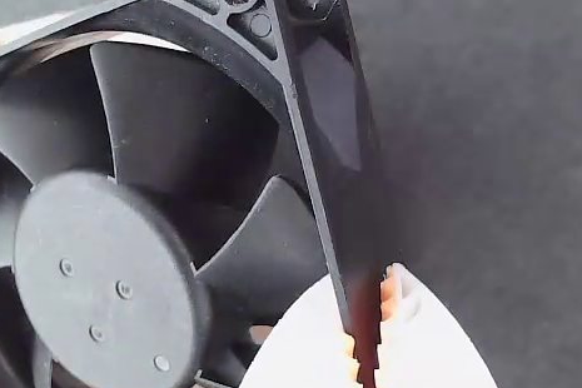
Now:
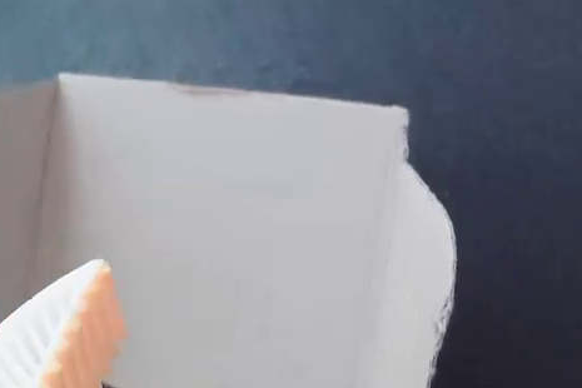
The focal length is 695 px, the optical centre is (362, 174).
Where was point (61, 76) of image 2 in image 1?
out of view
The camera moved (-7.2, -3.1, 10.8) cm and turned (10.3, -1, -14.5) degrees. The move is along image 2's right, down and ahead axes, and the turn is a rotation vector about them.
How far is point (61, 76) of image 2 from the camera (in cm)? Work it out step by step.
Match in image 1: out of view, so can't triangulate
Estimated depth ≈ 28.7 cm
